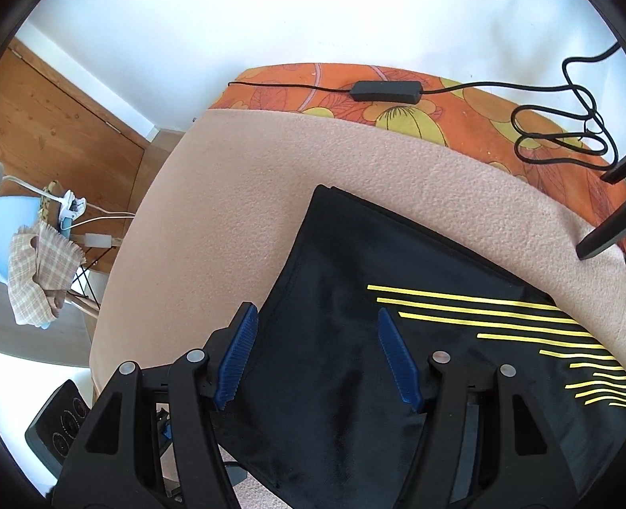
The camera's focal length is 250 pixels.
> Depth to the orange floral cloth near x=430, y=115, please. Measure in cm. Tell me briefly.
I'd estimate 17.3 centimeters.
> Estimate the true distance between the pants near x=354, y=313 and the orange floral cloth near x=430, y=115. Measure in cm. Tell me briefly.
Close to 17.8 centimeters.
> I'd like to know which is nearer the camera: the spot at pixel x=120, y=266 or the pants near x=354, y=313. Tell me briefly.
The closer one is the pants near x=354, y=313.
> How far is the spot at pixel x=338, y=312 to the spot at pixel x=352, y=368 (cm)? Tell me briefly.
The distance is about 3.8 centimeters.
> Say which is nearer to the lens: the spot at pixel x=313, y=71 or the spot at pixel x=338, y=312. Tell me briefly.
The spot at pixel x=338, y=312 is nearer.
